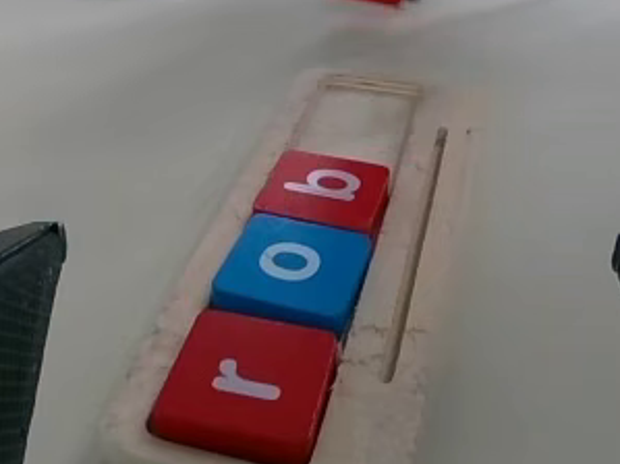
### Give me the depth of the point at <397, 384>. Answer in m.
0.165m, roughly.

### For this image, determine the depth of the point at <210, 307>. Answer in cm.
It's 18.1cm away.

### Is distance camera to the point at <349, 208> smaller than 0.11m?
no

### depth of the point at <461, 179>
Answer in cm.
It's roughly 23.1cm from the lens.

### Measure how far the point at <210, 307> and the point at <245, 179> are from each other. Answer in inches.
Roughly 2.2in in a straight line.

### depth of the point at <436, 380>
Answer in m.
That's 0.180m.

